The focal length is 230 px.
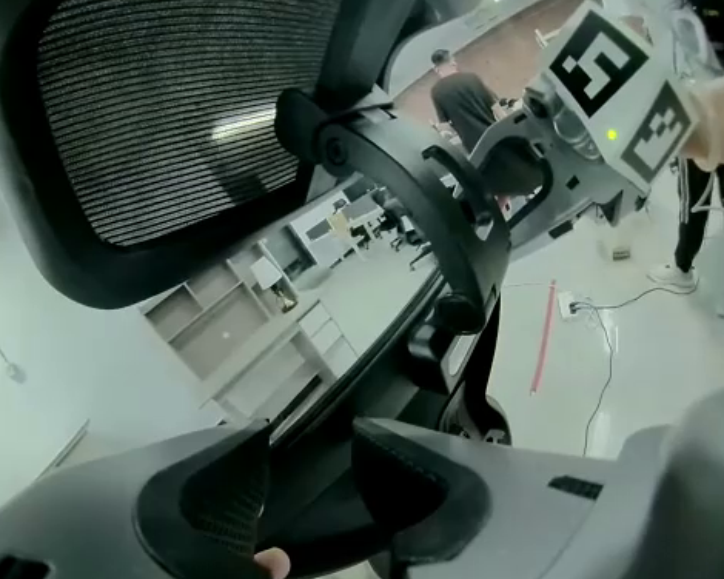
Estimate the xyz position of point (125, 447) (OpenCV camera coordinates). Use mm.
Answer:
(-1363, 940, 748)

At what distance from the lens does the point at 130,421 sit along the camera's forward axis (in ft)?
2.645

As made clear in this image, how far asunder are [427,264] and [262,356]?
2.193 meters

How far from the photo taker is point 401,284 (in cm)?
268.4

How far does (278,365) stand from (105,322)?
44.53 inches

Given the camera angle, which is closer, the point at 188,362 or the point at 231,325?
the point at 188,362

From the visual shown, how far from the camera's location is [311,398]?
1535 mm

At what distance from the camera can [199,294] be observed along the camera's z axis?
1213mm

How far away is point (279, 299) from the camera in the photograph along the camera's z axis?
147.4cm

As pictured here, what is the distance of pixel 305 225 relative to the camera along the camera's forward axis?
479.3 cm

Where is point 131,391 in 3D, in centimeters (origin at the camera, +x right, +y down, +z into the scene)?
(-128.7, 57.6, 84.4)

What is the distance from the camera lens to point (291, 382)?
4.861 ft

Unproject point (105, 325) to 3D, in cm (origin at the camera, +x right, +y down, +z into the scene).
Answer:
(-140.6, 17.5, 80.5)

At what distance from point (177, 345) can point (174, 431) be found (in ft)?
1.850

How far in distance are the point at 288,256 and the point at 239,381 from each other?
4081 millimetres

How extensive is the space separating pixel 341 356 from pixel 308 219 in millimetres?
3968

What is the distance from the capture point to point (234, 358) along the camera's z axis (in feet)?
4.061

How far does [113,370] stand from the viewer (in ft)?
2.598

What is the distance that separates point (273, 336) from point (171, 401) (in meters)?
0.772

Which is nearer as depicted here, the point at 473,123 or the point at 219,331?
the point at 219,331

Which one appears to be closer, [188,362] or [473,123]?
[188,362]
